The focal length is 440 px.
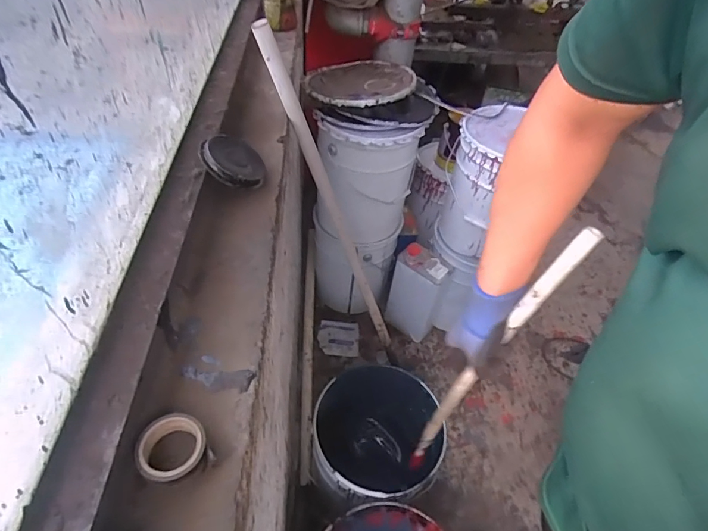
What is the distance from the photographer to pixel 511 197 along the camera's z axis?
1.595ft

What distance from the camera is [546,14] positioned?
2.093m

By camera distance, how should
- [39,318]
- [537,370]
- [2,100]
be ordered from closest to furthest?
[2,100]
[39,318]
[537,370]

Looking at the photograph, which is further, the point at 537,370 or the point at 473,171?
the point at 537,370

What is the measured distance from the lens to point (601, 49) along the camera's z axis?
0.312m

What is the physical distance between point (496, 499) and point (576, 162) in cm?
107.5

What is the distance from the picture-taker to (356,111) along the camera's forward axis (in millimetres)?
1062

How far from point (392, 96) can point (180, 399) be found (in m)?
0.898

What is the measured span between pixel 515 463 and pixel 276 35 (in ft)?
4.182

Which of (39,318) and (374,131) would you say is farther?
(374,131)

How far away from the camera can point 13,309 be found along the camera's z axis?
0.254 metres

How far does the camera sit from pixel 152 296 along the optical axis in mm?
397

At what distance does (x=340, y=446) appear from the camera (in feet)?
3.784

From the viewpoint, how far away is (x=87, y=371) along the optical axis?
33.8 cm

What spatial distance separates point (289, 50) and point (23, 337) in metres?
0.767

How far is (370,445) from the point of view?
1170mm

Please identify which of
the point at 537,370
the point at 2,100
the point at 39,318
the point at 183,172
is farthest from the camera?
the point at 537,370

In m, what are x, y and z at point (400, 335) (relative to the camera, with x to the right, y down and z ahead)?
(0.163, 0.245, 1.542)

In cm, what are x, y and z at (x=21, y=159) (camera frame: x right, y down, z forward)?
(-19.5, -6.2, 25.7)

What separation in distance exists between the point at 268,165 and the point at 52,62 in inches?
12.54

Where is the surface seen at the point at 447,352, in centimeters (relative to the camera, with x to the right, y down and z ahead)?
(32.1, 29.9, 150.5)

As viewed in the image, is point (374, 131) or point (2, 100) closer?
point (2, 100)

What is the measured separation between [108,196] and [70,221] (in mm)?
61
